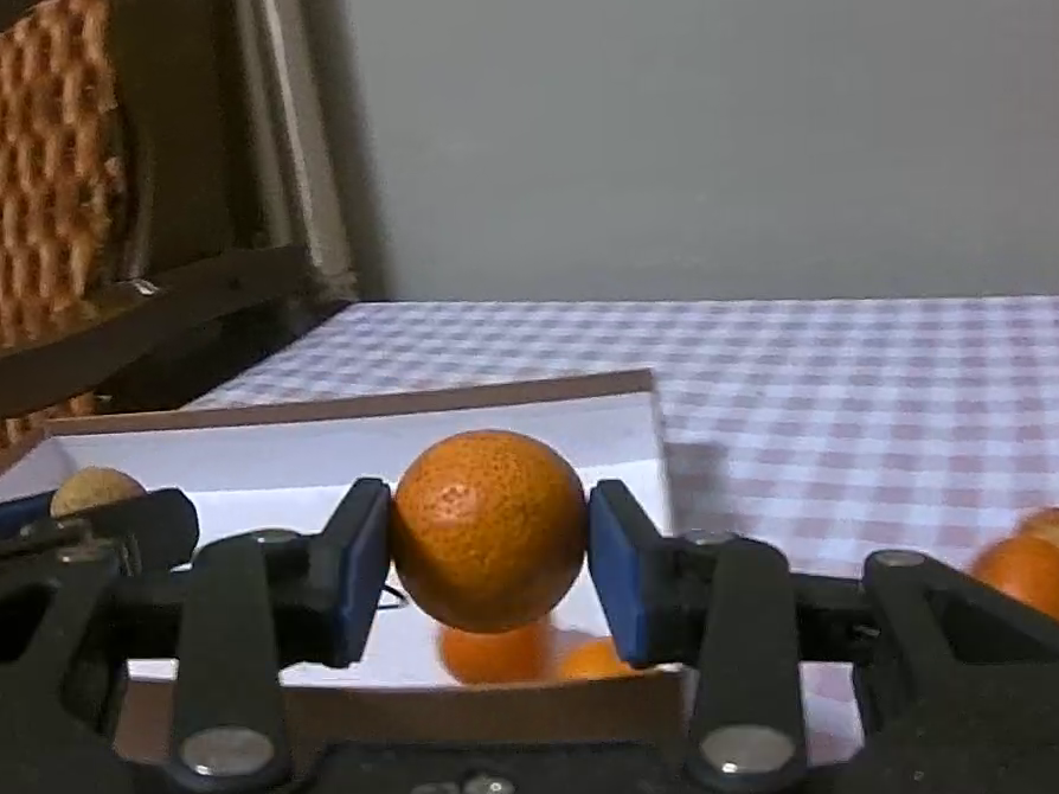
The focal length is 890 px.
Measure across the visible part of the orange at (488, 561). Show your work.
Actual span ≈ 3.2 cm
Opposite edges: (488, 430), (488, 633)
Span in the image = 633 - 430 = 203 px
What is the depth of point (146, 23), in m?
0.671
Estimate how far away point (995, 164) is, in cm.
50.8
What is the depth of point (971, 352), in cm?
43.1
